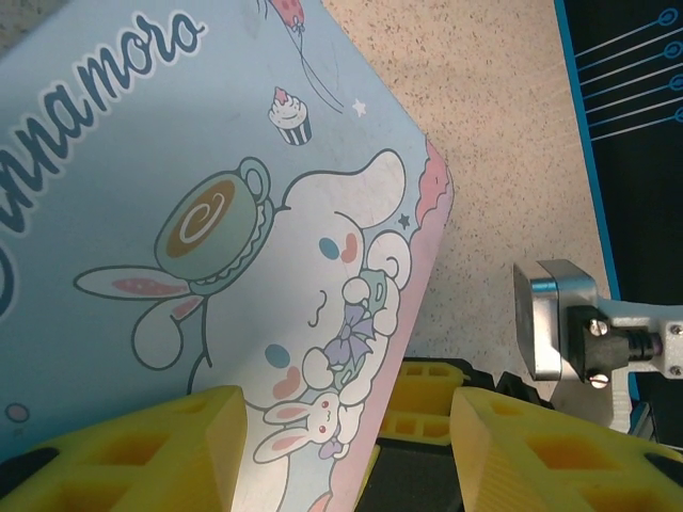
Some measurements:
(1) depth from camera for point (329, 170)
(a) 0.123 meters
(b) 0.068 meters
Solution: (a)
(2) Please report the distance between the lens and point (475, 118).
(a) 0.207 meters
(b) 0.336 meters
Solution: (b)
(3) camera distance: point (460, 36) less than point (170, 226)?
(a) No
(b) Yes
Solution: (a)
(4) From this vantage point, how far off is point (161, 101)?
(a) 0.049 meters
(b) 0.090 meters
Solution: (b)
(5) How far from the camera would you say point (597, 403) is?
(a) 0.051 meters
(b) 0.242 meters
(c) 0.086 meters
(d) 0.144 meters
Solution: (d)
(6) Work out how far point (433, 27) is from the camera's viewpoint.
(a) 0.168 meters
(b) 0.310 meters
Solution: (b)
